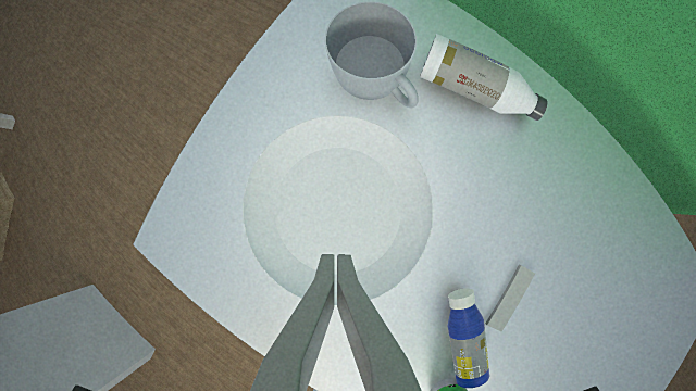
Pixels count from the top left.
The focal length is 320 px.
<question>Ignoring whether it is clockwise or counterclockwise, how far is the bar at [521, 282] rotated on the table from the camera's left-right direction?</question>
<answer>62°</answer>
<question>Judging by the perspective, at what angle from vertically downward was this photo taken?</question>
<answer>3°</answer>
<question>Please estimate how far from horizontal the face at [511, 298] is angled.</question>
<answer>1°</answer>
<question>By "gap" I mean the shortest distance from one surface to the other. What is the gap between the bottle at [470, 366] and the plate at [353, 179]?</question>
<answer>5.4 centimetres</answer>
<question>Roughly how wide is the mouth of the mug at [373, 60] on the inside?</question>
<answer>8.7 centimetres</answer>
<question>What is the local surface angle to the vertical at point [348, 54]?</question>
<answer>90°</answer>
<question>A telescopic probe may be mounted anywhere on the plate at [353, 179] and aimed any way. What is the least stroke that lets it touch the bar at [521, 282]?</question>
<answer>12.6 centimetres</answer>
